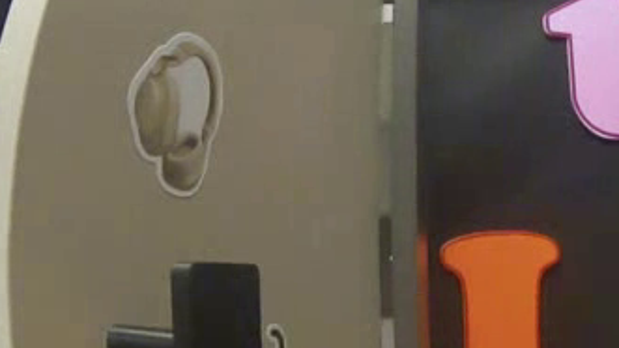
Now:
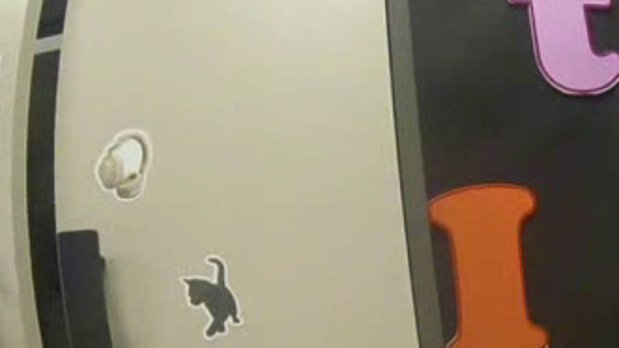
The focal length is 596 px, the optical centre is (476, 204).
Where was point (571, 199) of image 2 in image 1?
[599, 251]
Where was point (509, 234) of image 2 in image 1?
[529, 286]
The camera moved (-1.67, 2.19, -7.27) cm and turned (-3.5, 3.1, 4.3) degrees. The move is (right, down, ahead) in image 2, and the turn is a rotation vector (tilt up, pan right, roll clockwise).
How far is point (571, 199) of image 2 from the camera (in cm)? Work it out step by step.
Same point in image 1: (599, 251)
Lens distortion: too large to triangulate
Estimated depth ≈ 91.1 cm
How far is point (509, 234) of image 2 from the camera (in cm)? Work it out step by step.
Same point in image 1: (529, 286)
Lens distortion: too large to triangulate
Estimated depth ≈ 88.5 cm
